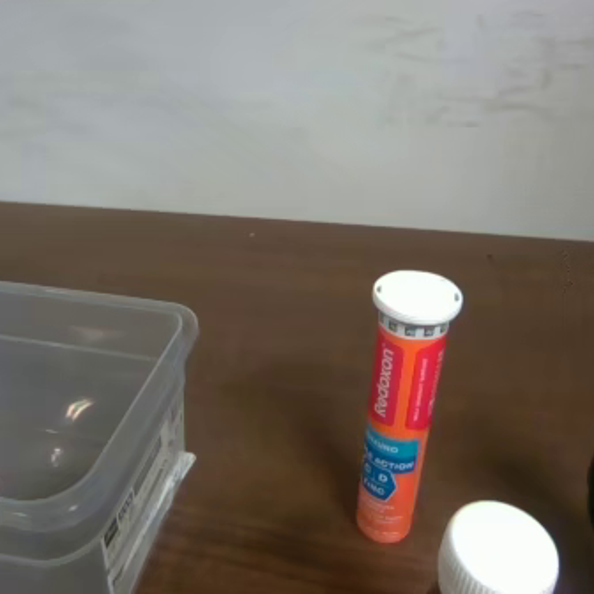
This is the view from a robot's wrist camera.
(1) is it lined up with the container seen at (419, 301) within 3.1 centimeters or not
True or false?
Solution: False
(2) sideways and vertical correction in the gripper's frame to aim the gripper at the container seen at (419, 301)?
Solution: 5.7 centimeters to the right; 2.9 centimeters down
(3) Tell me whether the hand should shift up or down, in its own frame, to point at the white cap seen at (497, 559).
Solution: Down
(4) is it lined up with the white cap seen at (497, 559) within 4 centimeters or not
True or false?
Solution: False
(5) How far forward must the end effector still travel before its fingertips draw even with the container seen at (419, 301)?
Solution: 12.3 centimeters
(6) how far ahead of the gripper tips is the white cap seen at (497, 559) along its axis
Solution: 3.3 centimeters
